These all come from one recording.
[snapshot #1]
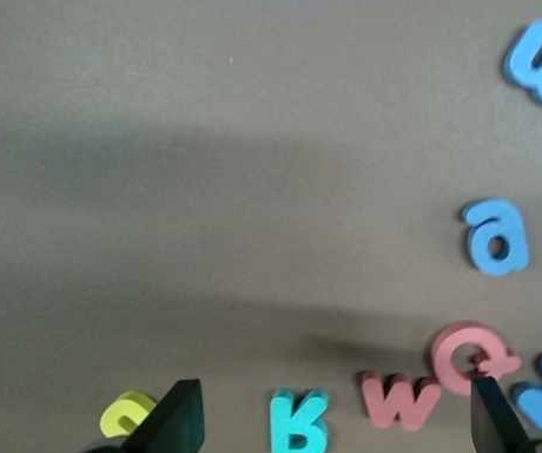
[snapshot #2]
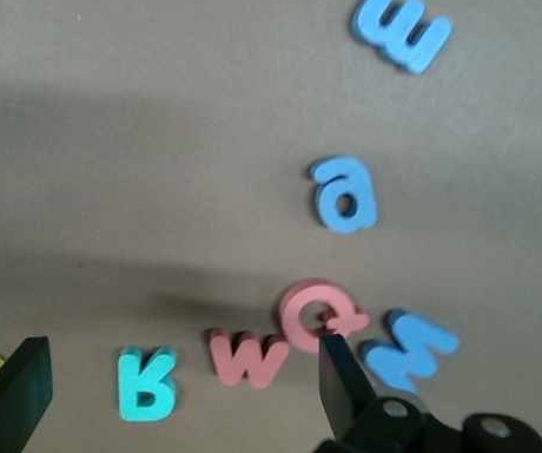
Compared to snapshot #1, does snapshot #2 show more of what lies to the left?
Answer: no
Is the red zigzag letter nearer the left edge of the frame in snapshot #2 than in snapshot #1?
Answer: yes
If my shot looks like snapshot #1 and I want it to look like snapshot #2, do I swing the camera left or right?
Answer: right
